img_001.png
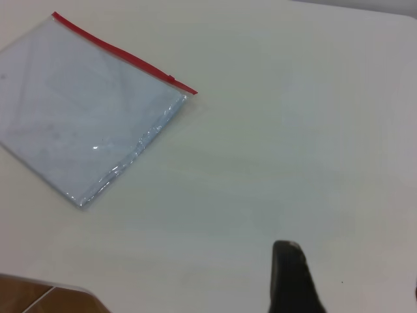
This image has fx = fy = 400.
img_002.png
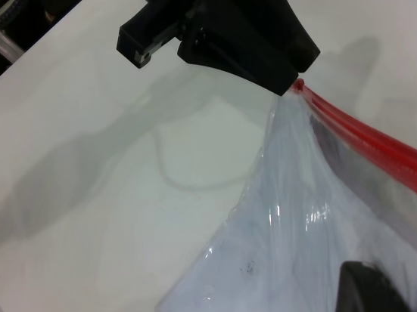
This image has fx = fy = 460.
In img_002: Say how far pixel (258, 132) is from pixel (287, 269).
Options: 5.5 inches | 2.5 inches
5.5 inches
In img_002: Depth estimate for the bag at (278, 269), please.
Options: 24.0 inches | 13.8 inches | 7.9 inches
13.8 inches
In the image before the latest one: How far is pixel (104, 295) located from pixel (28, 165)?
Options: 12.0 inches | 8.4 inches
8.4 inches
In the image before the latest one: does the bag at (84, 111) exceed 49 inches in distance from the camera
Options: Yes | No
No
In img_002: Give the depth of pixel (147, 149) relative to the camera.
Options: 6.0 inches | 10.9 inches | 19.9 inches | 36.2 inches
19.9 inches
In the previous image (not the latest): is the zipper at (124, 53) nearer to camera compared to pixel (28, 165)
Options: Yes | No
No
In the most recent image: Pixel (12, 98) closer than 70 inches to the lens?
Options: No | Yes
Yes
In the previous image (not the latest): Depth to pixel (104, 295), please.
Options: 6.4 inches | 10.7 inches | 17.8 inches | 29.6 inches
17.8 inches
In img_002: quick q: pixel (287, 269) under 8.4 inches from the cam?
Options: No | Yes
No
